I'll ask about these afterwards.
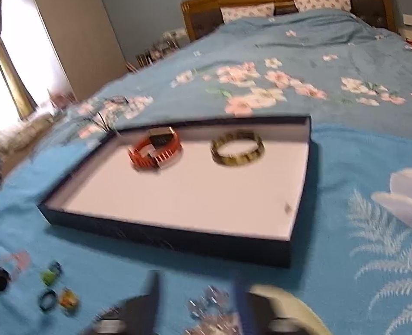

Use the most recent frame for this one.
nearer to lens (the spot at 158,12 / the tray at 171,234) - the tray at 171,234
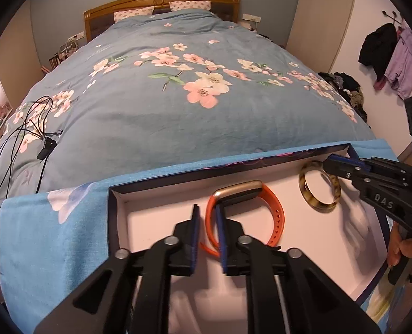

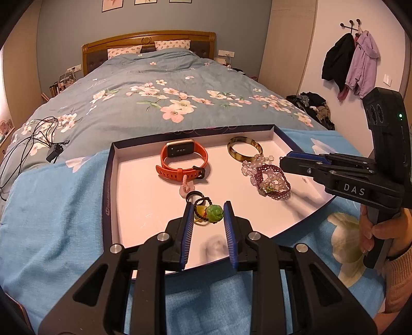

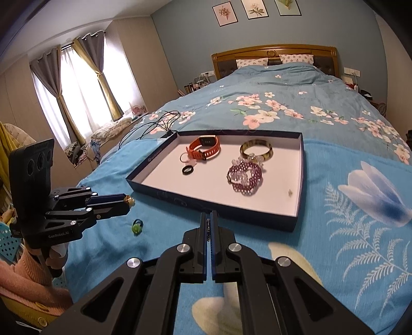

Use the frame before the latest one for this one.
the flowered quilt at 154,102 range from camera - 46.3 centimetres
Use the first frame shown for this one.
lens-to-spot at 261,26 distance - 167.1 centimetres
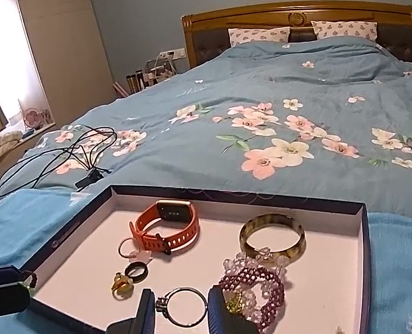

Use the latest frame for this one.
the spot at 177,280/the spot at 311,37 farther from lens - the spot at 311,37
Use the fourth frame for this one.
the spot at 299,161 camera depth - 23.3 centimetres
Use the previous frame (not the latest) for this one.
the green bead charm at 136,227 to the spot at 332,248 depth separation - 9.5 centimetres
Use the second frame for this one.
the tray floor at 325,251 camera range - 11.7 centimetres
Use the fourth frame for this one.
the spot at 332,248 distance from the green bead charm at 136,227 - 26.1 centimetres
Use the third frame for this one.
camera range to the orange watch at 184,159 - 23.2 centimetres
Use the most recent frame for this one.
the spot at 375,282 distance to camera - 20.7 centimetres
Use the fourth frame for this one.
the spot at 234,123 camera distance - 52.5 centimetres
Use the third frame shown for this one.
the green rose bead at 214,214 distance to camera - 13.0 centimetres
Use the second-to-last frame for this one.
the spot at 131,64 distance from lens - 177.6 centimetres
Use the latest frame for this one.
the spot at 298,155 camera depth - 55.6 centimetres
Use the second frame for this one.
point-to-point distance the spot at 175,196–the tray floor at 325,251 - 16.2 centimetres
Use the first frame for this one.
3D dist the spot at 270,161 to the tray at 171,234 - 14.0 centimetres
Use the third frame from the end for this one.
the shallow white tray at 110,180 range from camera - 16.8 centimetres
